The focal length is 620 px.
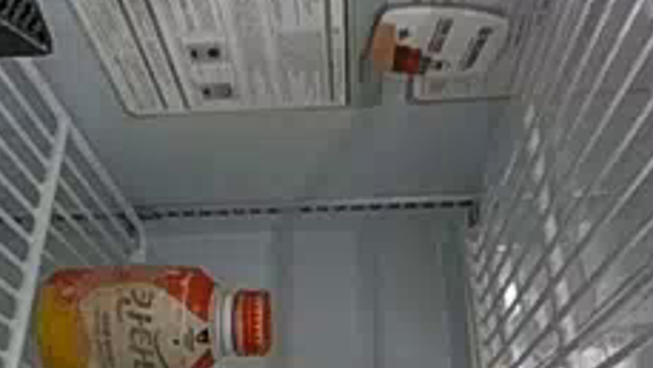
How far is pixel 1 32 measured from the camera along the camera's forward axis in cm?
15.1

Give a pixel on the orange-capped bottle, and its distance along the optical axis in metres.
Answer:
(138, 326), 0.318 metres

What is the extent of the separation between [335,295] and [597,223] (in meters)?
0.282

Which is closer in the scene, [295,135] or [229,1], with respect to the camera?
[229,1]

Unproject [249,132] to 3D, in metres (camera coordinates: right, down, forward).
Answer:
(-0.053, -0.034, 0.420)

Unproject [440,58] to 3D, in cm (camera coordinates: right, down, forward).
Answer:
(6.2, -6.8, 35.2)

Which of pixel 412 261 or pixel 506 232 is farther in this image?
pixel 412 261

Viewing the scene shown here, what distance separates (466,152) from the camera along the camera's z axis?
44.5 centimetres

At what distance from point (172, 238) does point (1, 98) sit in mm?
224

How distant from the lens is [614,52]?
0.240 meters

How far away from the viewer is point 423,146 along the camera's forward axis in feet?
1.433

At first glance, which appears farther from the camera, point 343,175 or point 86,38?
point 343,175

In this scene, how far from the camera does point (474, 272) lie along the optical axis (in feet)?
1.596

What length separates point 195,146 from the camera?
433 mm

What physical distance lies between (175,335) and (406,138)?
20.4cm

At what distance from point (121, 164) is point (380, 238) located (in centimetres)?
22.1

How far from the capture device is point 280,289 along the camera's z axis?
0.507 m

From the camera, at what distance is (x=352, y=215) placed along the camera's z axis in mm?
517
